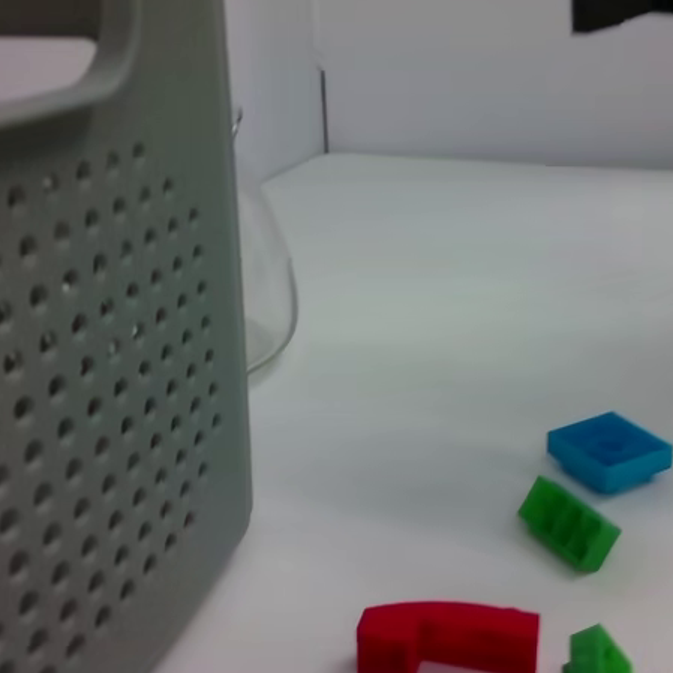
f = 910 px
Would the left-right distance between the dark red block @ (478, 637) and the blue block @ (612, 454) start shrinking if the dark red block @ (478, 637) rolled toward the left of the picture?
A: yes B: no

B

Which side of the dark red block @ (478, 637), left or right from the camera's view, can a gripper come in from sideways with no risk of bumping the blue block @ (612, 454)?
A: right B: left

B

